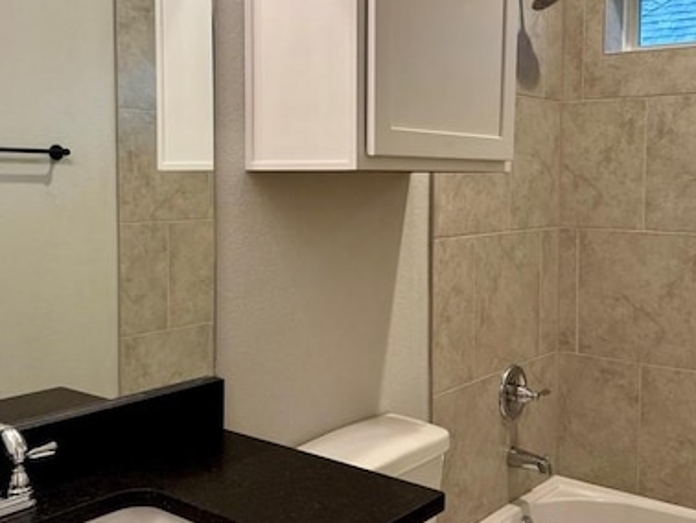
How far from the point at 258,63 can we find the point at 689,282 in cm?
164

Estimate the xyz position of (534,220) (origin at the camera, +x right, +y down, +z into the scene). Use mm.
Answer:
(603, -135, 2643)

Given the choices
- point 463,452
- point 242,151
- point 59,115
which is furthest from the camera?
point 463,452

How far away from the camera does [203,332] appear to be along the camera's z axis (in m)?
1.57

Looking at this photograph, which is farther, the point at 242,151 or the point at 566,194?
the point at 566,194

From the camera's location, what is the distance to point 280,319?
5.71ft

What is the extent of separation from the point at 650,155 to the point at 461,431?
3.46 feet

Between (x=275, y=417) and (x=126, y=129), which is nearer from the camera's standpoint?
(x=126, y=129)

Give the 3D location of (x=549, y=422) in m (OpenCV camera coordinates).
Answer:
(0.69, 0.54, 2.83)

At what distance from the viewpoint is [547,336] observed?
2.78 m

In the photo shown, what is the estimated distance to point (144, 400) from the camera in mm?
1454

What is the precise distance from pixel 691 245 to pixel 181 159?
1.73 m

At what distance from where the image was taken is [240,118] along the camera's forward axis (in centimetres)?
160

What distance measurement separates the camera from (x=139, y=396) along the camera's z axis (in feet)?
4.77

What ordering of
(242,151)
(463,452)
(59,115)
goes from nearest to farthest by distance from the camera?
(59,115) < (242,151) < (463,452)

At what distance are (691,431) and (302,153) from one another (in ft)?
5.70

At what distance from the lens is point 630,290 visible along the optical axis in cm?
267

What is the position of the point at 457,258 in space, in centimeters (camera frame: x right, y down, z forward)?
(31, -1, 229)

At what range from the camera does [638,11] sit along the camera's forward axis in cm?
264

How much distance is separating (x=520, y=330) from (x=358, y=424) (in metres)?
0.84

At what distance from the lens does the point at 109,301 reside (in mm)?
1412

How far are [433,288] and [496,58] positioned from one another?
0.69 meters

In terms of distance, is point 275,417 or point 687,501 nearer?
point 275,417
